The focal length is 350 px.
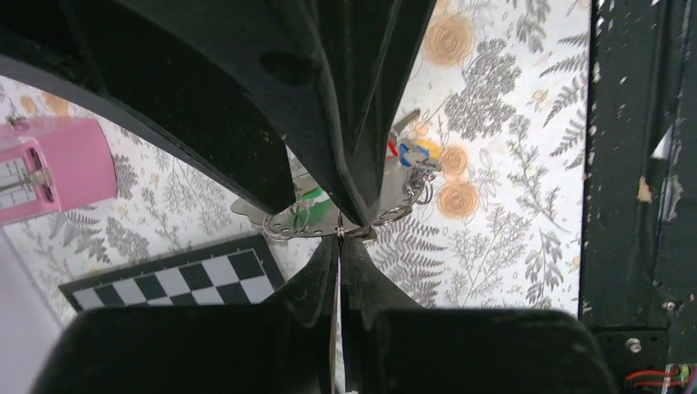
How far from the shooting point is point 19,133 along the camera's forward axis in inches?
13.14

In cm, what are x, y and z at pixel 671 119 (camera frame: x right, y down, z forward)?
(26.6, -6.8, 29.0)

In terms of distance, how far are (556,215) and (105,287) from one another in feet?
1.769

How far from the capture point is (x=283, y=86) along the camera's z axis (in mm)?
56

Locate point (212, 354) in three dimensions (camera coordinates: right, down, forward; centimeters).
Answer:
(-1.2, 1.3, 3.0)

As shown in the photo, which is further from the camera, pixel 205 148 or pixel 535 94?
pixel 535 94

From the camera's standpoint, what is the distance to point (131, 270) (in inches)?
17.17

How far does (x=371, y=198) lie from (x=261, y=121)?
1.76 inches

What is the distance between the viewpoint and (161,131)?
8.5 cm

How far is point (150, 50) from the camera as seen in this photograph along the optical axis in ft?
0.261

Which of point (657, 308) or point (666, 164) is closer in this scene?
point (666, 164)

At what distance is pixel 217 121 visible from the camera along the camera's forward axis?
10.0 cm

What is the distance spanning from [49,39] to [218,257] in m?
0.367

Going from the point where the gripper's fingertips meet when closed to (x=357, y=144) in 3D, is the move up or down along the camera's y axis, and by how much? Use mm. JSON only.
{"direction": "up", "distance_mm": 33}

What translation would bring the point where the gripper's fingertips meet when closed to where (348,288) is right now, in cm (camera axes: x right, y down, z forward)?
(0.2, 0.3, -6.1)

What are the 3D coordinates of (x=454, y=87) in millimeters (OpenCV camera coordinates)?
(92, -100, 311)

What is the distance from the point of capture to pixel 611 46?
27.8 cm

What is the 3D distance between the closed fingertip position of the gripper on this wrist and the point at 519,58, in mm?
246

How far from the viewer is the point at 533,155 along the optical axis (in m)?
0.322

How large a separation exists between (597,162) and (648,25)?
0.362ft

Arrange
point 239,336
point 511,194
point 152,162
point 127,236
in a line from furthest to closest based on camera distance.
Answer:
1. point 127,236
2. point 152,162
3. point 511,194
4. point 239,336

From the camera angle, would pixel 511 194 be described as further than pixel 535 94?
Yes

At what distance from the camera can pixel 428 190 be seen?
344mm

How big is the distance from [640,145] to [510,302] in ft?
0.641

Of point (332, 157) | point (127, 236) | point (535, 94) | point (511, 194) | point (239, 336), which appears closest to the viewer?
point (239, 336)

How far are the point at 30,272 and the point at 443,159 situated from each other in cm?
58.6

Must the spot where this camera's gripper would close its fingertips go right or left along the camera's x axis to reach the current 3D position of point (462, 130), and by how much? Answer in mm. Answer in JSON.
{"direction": "right", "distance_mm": 105}
